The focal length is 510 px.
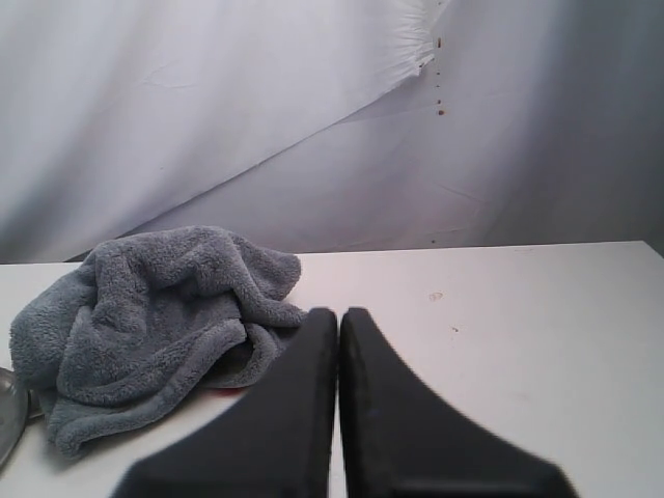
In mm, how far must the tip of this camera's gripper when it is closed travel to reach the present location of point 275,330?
383

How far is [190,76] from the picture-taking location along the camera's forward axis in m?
0.88

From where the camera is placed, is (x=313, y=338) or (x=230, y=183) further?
(x=230, y=183)

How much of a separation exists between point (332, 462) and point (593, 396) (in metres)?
0.22

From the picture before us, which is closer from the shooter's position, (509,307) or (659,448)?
(659,448)

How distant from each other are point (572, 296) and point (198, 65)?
0.68m

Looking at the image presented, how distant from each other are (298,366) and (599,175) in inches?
37.00

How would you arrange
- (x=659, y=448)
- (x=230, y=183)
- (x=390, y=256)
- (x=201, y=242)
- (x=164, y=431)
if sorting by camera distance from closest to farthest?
(x=659, y=448), (x=164, y=431), (x=201, y=242), (x=390, y=256), (x=230, y=183)

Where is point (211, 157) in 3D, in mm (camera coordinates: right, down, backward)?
(-222, -133, -951)

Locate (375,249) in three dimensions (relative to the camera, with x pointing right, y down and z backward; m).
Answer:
(0.089, 0.042, -1.028)

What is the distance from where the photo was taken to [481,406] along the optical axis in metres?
0.42

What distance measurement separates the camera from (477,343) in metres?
0.50

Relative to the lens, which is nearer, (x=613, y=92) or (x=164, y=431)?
(x=164, y=431)

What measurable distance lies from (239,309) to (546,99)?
64.2 centimetres

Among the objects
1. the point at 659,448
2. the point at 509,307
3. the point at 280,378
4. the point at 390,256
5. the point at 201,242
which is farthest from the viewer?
the point at 390,256

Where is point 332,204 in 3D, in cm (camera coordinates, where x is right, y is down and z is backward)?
(0.3, -4.6, -98.8)

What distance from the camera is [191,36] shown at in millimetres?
853

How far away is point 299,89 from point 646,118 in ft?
1.88

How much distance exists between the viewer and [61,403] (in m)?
0.42

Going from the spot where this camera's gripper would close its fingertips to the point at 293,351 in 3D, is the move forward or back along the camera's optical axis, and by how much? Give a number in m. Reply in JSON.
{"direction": "back", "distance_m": 0.027}

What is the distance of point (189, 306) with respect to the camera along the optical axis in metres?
0.49

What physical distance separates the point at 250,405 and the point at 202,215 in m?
0.97

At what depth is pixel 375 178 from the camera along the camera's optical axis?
954mm

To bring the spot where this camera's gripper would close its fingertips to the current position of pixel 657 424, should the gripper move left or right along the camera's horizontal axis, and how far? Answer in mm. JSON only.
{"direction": "right", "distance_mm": 244}

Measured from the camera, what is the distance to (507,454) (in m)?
0.06

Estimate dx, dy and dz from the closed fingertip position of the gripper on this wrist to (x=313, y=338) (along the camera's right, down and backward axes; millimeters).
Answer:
(-5, -13, 22)

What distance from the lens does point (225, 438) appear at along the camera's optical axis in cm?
6.3
